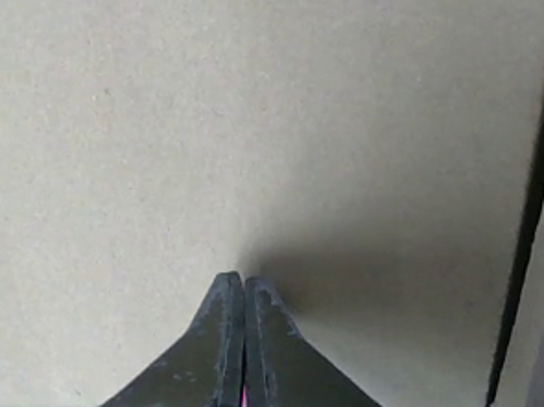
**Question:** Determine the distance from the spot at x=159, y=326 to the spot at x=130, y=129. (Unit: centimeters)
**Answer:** Approx. 5.4cm.

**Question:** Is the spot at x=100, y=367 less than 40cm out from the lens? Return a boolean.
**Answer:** True

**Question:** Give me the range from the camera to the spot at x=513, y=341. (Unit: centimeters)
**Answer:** Approx. 13.6cm.

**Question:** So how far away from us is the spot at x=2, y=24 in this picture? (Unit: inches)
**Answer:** Approx. 8.0in.

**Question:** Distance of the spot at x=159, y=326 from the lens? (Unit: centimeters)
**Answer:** Approx. 19.4cm.

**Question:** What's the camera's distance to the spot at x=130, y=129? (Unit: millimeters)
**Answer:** Approx. 180mm.

